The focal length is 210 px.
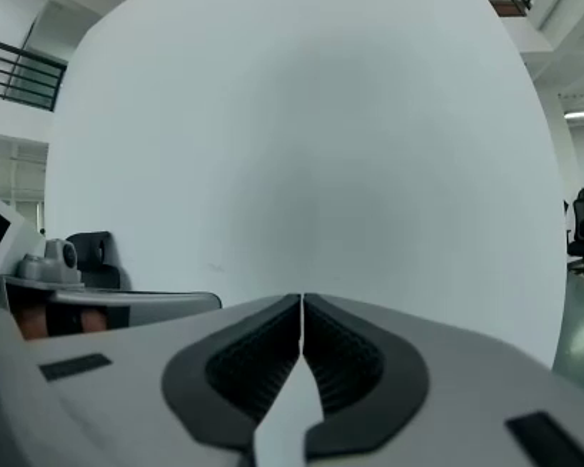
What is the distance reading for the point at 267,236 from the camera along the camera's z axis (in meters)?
0.477

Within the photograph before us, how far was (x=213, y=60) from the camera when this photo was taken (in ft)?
1.644

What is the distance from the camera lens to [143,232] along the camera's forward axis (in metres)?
0.699

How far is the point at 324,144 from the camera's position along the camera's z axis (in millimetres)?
398

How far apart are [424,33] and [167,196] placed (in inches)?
31.71

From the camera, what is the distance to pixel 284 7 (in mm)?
386

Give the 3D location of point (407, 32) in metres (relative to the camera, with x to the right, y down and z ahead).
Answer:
(0.243, -0.406, 0.286)

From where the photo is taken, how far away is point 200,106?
53.3 centimetres

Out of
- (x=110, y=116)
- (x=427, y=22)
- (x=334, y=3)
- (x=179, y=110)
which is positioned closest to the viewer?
(x=427, y=22)

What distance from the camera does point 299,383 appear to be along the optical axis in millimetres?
488

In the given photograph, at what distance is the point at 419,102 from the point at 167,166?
70.5 centimetres

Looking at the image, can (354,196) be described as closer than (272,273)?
Yes

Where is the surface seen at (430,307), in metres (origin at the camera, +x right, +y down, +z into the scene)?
(0.248, 0.145, 0.354)

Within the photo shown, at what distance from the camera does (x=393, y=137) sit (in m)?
0.342

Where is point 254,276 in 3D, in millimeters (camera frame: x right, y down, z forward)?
(-85, 100, 504)

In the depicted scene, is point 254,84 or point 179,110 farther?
point 179,110

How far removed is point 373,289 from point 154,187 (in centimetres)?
70.7

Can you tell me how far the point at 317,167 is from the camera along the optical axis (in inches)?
16.17

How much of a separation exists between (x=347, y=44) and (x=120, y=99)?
107.7cm

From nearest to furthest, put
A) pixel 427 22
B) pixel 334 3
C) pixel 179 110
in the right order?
pixel 427 22, pixel 334 3, pixel 179 110

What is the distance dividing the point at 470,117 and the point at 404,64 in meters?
0.165

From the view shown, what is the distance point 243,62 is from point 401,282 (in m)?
0.649

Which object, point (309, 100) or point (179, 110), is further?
point (179, 110)
